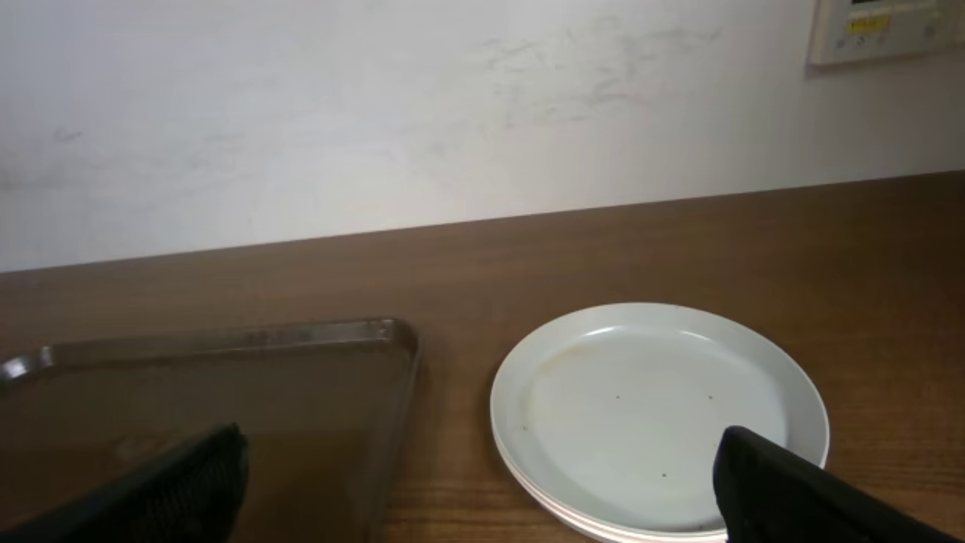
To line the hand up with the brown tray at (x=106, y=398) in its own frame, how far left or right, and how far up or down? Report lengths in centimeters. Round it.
31 centimeters left / 19 centimeters down.
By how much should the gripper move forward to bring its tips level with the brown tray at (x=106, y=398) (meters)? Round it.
Roughly 0.25 meters.
